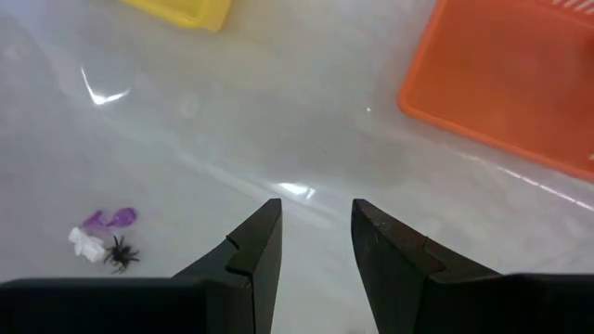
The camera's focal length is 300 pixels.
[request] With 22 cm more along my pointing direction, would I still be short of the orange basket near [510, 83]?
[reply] no
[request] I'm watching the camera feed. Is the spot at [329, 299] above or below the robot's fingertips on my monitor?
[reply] In the camera image, the spot at [329, 299] is below the robot's fingertips.
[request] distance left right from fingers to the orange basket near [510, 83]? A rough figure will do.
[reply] From here, 5 in to the right.
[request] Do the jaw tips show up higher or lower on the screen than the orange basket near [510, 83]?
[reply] The jaw tips are lower in the camera image.
